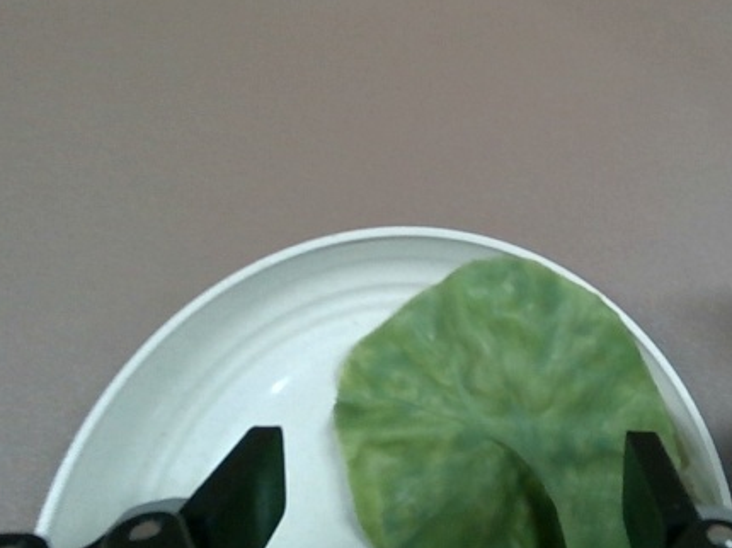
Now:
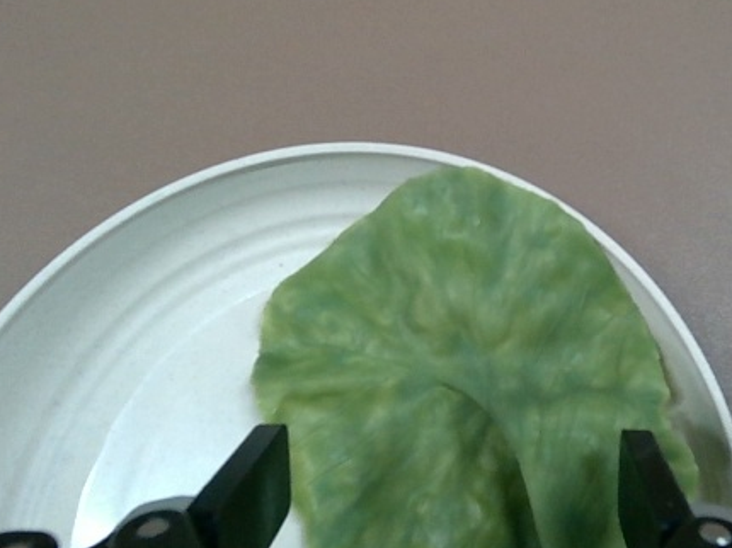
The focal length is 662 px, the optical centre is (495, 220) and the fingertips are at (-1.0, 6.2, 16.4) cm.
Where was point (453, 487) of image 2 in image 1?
[499, 528]
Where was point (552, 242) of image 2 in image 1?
[594, 330]
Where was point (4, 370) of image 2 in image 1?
[128, 406]
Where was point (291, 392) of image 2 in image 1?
[368, 439]
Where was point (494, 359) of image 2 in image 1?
[538, 423]
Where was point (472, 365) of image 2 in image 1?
[519, 426]
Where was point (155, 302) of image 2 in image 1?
[249, 350]
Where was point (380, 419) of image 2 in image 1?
[438, 466]
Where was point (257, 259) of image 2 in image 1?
[336, 316]
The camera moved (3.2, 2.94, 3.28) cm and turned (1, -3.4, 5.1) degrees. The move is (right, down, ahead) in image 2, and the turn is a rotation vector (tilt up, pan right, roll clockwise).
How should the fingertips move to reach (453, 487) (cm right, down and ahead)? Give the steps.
In image 1: (499, 528)
Lens distortion: small
Without the rotation = (499, 528) rotated by (-1, 3.4, -5.1) degrees = (567, 540)
Parallax in x = 567 − 453 = 114 px
Pixels from centre = 567 − 495 = 72 px
Depth = (focal length × move right − pixels from centre × move ahead) ÷ parallax = (662 × 3.2 − 72 × 3.28) ÷ 114 = (2118.4 − 236.16) ÷ 114 = 1882.24 ÷ 114 = 16.5 cm
Right of the camera = (x − centre x) × depth ÷ focal length = (453 − 495) × 16.5 ÷ 662 = -1.0 cm
Down from the camera = (y − centre y) × depth ÷ focal length = (487 − 220) × 16.5 ÷ 662 = 6.7 cm
Offset = (right, down, depth) − fingertips = (-1.0, 6.7, 16.5) − (-1.0, 6.2, 16.4) = (0.0, 0.5, 0.1) cm
Between the fingers? yes
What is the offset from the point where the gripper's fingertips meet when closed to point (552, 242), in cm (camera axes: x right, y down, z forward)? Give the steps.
In image 1: (594, 330)
Lens distortion: small
Without the rotation = (594, 330) rotated by (-1, 3.4, -5.1) degrees = (645, 332)
Parallax in x = 645 − 552 = 93 px
Pixels from centre = 645 − 495 = 150 px
Depth = (focal length × move right − pixels from centre × move ahead) ÷ parallax = (662 × 3.2 − 150 × 3.28) ÷ 93 = (2118.4 − 492) ÷ 93 = 1626.4 ÷ 93 = 17.5 cm
Right of the camera = (x − centre x) × depth ÷ focal length = (552 − 495) × 17.5 ÷ 662 = 1.5 cm
Down from the camera = (y − centre y) × depth ÷ focal length = (242 − 220) × 17.5 ÷ 662 = 0.6 cm
Offset = (right, down, depth) − fingertips = (1.5, 0.6, 17.5) − (-1.0, 6.2, 16.4) = (2.5, -5.6, 1.1) cm
Between the fingers? no
